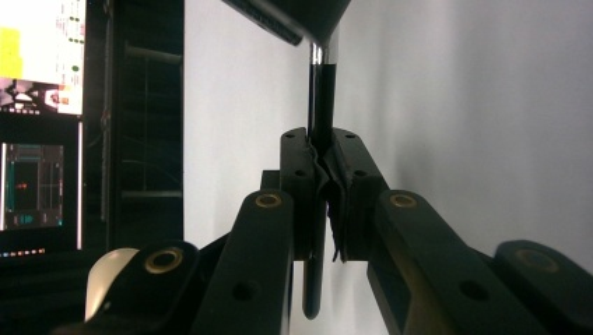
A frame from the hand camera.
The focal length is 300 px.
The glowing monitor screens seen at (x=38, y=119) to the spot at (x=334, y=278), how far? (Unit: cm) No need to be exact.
Approximately 168 cm.
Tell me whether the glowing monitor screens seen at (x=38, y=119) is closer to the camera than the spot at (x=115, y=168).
No.
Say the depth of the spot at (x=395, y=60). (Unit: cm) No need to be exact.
The depth is 12 cm.
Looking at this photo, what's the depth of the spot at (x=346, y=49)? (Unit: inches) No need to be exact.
Around 6 in.
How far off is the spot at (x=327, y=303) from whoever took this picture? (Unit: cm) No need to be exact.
It's roughly 15 cm from the lens.
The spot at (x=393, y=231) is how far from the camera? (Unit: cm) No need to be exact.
Roughly 7 cm.
